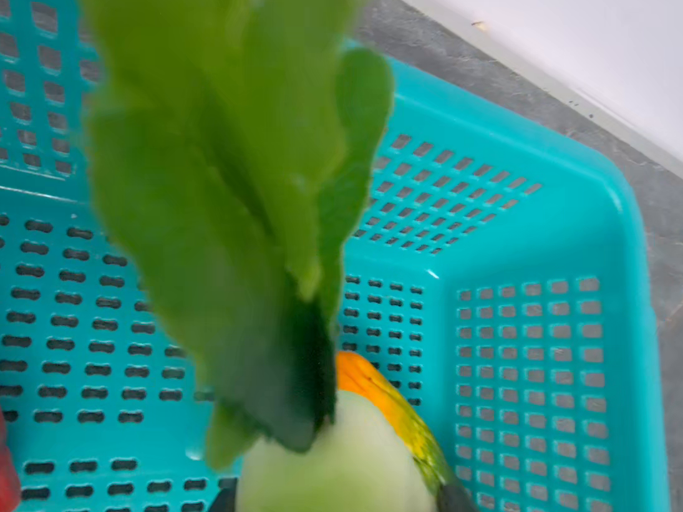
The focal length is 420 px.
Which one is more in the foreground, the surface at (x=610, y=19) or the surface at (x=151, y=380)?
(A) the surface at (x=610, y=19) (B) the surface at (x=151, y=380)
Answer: B
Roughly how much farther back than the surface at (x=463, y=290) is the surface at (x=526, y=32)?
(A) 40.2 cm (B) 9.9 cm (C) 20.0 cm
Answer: B
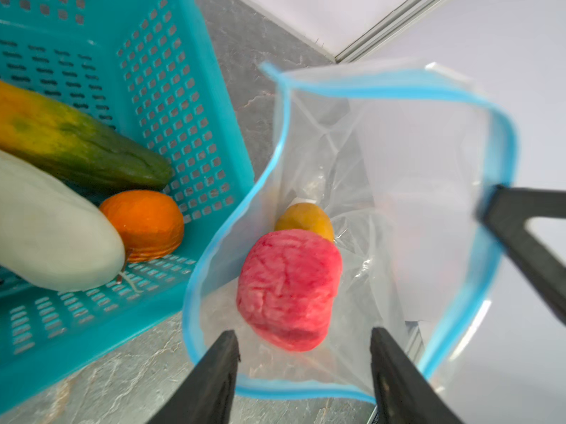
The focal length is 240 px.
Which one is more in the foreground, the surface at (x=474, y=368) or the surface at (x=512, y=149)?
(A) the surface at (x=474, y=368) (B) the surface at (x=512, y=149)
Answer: B
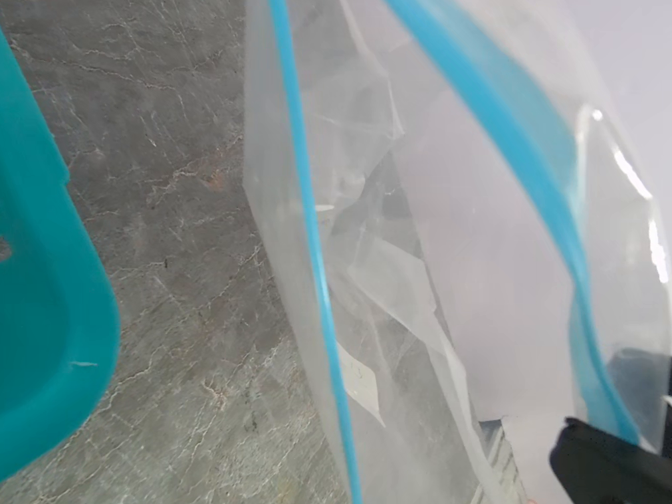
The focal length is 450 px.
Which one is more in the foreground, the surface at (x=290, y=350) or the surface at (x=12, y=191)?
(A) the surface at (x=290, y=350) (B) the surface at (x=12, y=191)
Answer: B
